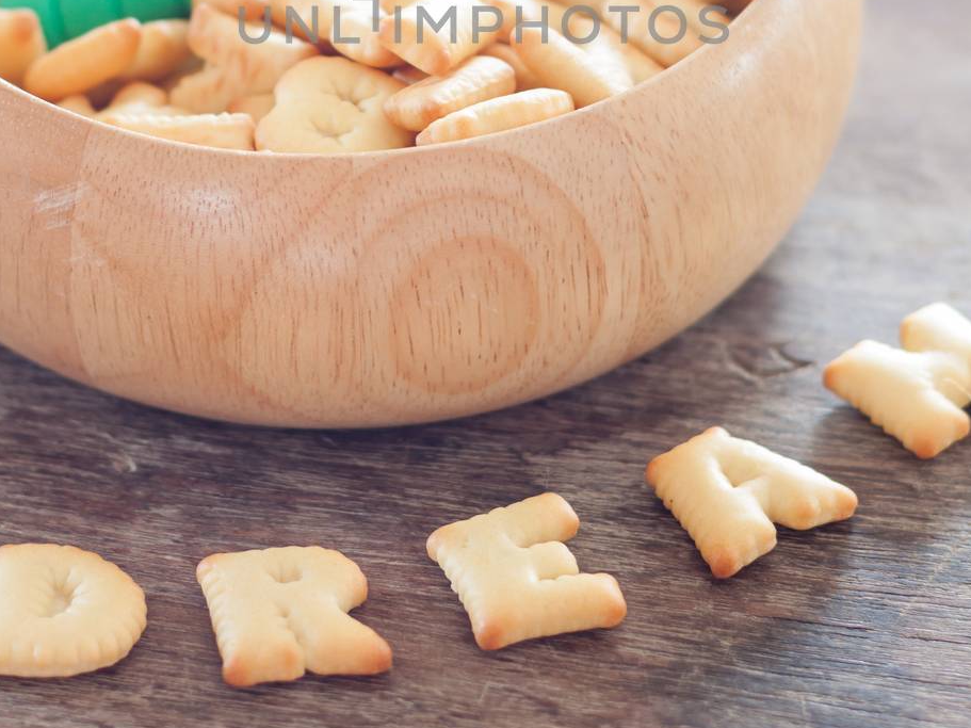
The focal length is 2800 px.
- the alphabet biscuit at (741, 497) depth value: 35.8 cm
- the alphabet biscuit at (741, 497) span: 2.6 cm
